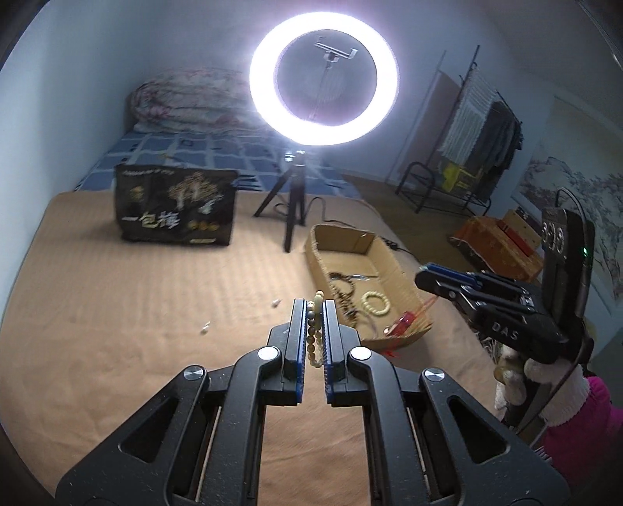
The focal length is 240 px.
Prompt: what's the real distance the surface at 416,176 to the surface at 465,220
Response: 97.2 cm

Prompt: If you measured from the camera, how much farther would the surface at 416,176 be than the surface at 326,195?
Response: 117.6 cm

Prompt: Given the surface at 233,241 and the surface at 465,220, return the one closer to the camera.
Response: the surface at 233,241

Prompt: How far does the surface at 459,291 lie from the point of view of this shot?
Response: 16.1 cm

